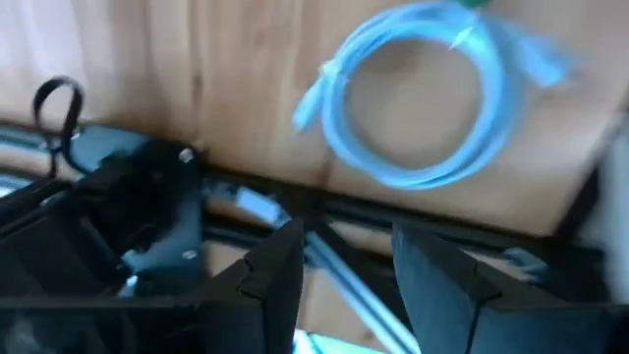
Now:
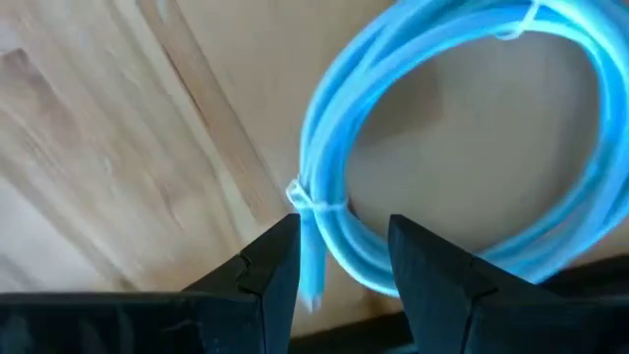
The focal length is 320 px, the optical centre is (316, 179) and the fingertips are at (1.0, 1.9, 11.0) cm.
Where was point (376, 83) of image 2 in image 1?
[387, 33]
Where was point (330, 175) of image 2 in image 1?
[349, 63]
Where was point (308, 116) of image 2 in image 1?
[355, 31]
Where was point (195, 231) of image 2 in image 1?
[258, 67]
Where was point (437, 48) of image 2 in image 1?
[420, 35]
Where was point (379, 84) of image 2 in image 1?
[388, 34]
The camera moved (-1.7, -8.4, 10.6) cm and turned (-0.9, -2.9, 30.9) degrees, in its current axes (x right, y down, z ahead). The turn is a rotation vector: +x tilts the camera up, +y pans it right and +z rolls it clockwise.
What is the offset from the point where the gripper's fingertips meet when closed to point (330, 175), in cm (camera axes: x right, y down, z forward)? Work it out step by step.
Same point in image 1: (349, 63)
Lens distortion: small
Corrected for the turn = (349, 63) rotated by (0.9, 2.9, -30.9) degrees = (299, 53)
Shift in y = 53 - 175 = -122 px
Pixels from centre = 53 - 179 = -126 px
Depth = (focal length * move down - pixels from centre * move ahead) / shift = (320 * (-8.4) - (-126) * 10.6) / (-122) = (-2688 - (-1335.6)) / (-122) = -1352.4 / (-122) = 11.1 cm
Right of the camera = (x - centre x) * depth / focal length = (330 - 316) * 11.1 / 320 = 0.5 cm
Down from the camera = (y - centre y) * depth / focal length = (175 - 179) * 11.1 / 320 = -0.1 cm
From the fingertips = (right, down, depth) - fingertips = (0.5, -0.1, 11.1) - (1.0, 1.9, 11.0) = (-0.5, -2.0, 0.1) cm
Between the fingers? no
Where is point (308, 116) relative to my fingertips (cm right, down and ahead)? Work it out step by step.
Same point in image 1: (355, 31)
Lens distortion: small
Corrected for the turn = (355, 31) rotated by (0.9, 2.9, -30.9) degrees = (287, 22)
Shift in y = 22 - 116 = -94 px
Pixels from centre = 22 - 179 = -157 px
Depth = (focal length * move down - pixels from centre * move ahead) / shift = (320 * (-8.4) - (-157) * 10.6) / (-94) = (-2688 - (-1664.2)) / (-94) = -1023.8 / (-94) = 10.9 cm
Right of the camera = (x - centre x) * depth / focal length = (308 - 316) * 10.9 / 320 = -0.3 cm
Down from the camera = (y - centre y) * depth / focal length = (116 - 179) * 10.9 / 320 = -2.1 cm
From the fingertips = (right, down, depth) - fingertips = (-0.3, -2.1, 10.9) - (1.0, 1.9, 11.0) = (-1.3, -4.0, -0.1) cm
Between the fingers? no
